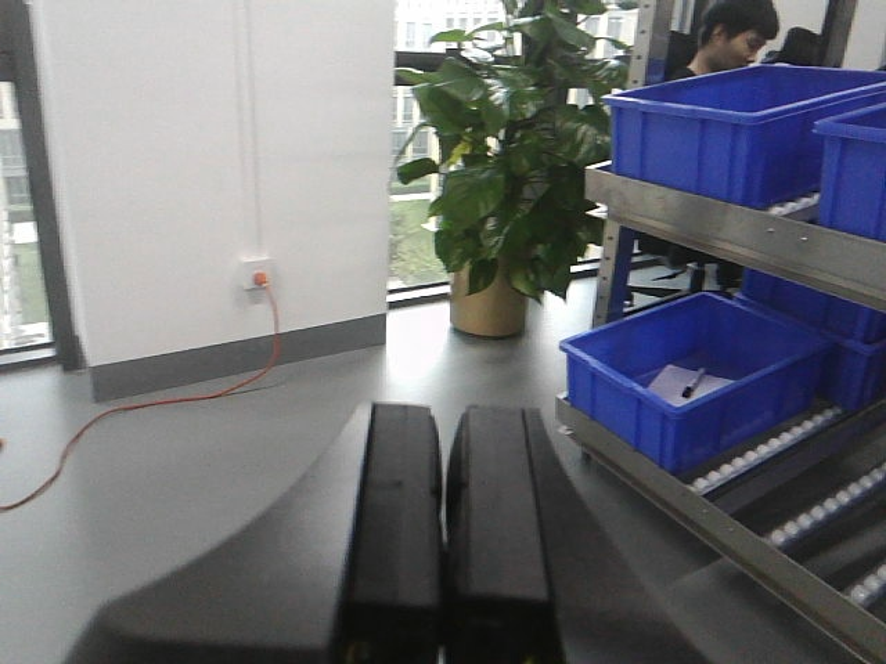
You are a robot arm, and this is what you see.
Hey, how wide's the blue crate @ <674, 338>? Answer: 54.4 cm
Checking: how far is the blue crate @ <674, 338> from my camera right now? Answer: 177.9 cm
